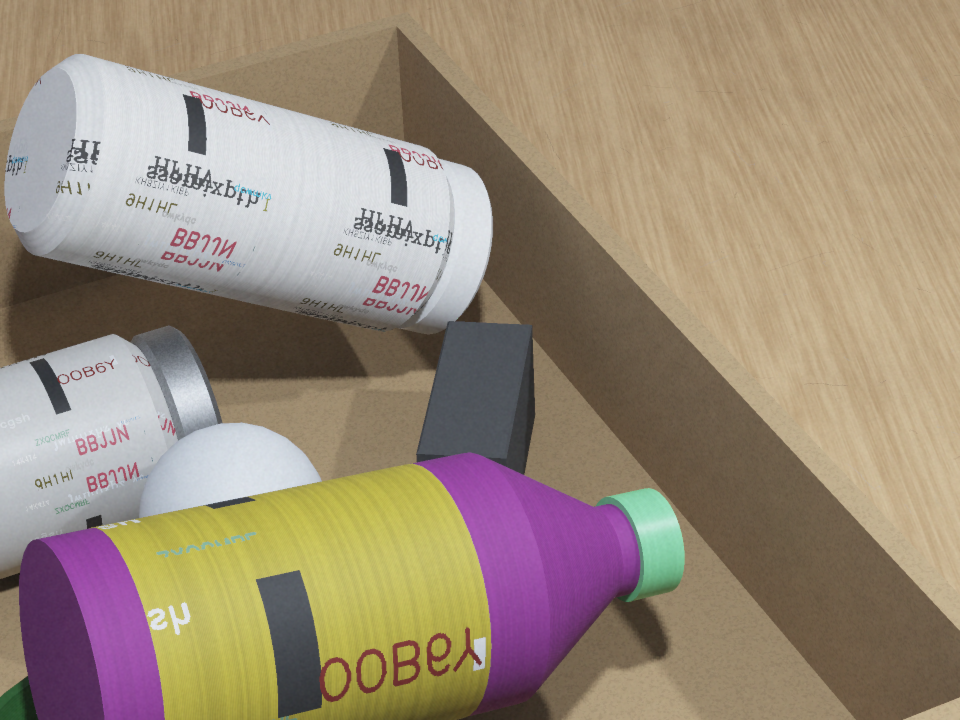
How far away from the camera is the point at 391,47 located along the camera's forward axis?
919 millimetres

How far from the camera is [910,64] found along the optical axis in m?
1.02

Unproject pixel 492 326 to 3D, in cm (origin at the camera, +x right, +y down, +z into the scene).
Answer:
(0.4, -1.1, 81.9)

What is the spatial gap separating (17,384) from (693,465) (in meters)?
0.21

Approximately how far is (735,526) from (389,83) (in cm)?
25.2

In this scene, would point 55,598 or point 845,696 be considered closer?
point 55,598

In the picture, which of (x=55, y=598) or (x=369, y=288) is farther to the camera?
(x=369, y=288)

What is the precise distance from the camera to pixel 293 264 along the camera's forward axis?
2.560ft

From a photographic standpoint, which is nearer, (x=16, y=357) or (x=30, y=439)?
(x=30, y=439)

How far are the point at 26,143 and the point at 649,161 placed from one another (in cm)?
29.0

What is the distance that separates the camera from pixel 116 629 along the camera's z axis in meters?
0.60

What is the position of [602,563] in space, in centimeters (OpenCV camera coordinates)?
(3.3, 5.5, 67.3)

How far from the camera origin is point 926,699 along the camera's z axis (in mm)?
678

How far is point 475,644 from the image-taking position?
2.101 ft

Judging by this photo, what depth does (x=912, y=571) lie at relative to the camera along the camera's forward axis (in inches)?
26.29

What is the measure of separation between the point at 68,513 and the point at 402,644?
6.68 inches

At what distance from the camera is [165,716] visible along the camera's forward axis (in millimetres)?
605
